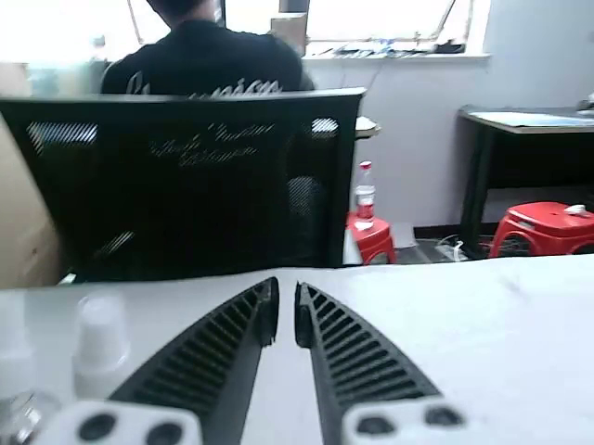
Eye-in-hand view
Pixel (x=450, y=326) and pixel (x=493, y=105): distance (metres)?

~2.25 m

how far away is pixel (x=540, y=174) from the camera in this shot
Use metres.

~2.25 m

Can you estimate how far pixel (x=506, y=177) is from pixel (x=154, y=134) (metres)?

~2.17 m

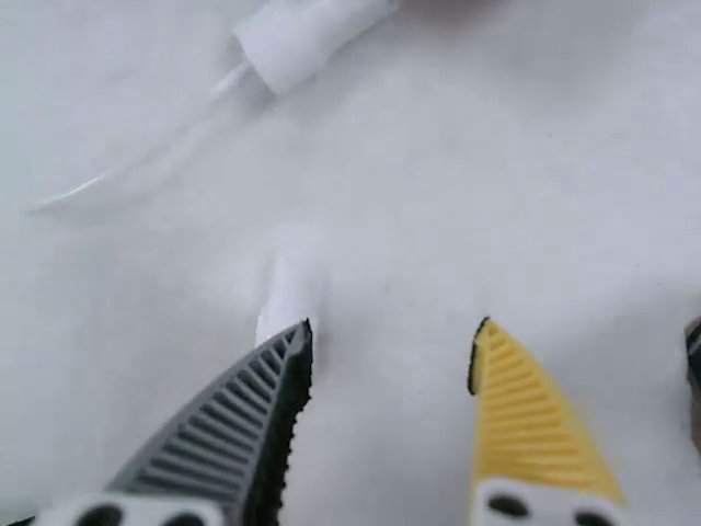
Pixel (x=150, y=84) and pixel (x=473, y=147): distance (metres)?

~0.11 m

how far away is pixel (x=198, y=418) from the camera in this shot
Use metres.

~0.10 m

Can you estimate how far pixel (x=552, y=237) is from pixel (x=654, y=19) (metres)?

~0.07 m

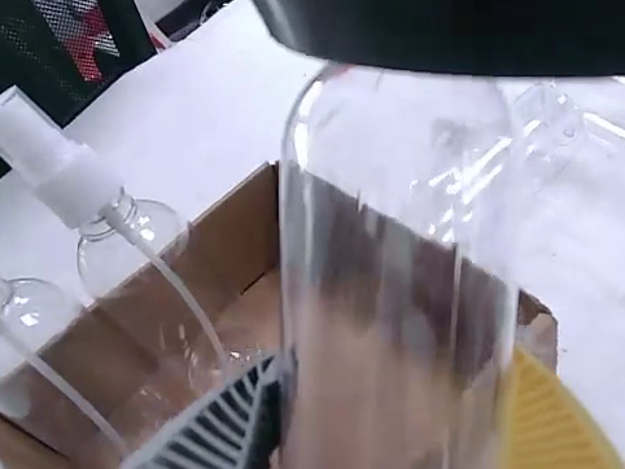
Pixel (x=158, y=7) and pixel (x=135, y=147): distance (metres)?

~1.98 m

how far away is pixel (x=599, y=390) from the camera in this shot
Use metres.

~0.21 m

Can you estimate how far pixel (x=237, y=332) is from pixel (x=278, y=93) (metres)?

~0.21 m

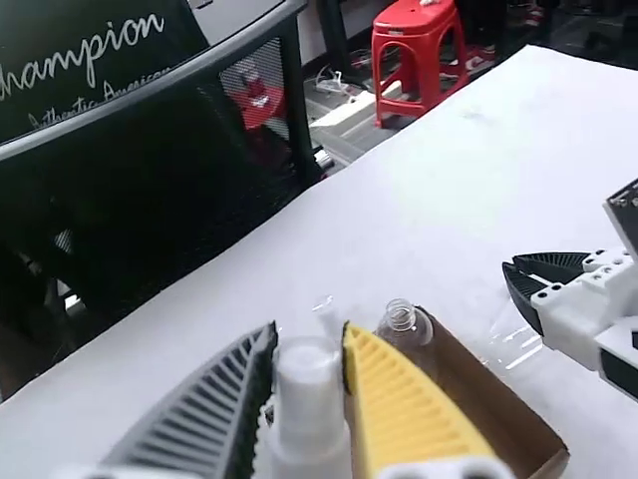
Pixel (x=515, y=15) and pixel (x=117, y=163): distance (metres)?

~2.07 m

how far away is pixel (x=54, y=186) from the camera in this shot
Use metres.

~0.54 m

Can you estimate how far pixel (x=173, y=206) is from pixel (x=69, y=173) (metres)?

~0.16 m

